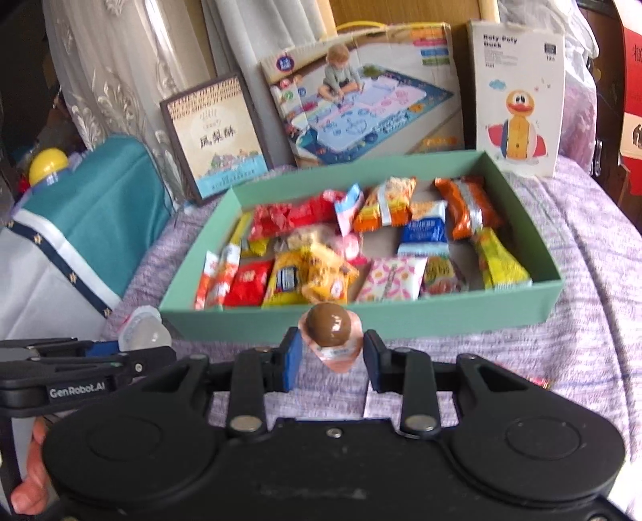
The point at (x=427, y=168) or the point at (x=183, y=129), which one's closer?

The point at (x=427, y=168)

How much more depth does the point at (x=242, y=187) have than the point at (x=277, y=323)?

179 mm

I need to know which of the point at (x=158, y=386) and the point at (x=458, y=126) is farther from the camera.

The point at (x=458, y=126)

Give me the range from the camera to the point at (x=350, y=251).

327 mm

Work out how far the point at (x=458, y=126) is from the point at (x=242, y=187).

364 mm

